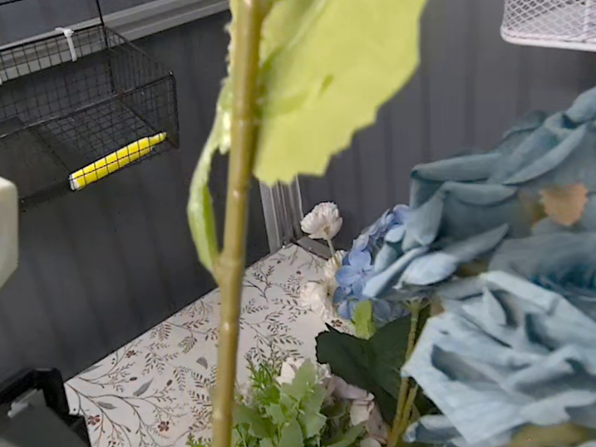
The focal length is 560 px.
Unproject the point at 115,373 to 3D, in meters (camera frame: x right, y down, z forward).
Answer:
(-0.239, 0.180, 0.698)

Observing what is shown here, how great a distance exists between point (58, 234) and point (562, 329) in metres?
0.643

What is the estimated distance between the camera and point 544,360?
0.134 meters

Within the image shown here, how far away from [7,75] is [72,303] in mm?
278

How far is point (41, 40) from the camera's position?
0.606 metres

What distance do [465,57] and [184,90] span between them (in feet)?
1.203

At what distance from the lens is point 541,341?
0.456ft

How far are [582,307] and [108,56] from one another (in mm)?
642

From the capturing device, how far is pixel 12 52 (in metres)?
0.588

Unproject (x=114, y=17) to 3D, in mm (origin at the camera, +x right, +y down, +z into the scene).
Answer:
(-226, -233, 655)

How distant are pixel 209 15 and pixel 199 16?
0.068 feet

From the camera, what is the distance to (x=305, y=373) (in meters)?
0.526

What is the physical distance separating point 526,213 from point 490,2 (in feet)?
1.452

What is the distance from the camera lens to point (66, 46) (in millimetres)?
626

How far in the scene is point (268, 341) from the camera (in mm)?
720

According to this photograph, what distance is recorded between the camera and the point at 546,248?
0.150 m

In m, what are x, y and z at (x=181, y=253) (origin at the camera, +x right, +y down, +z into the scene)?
(-0.178, 0.041, 0.816)

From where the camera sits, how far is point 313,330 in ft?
2.385
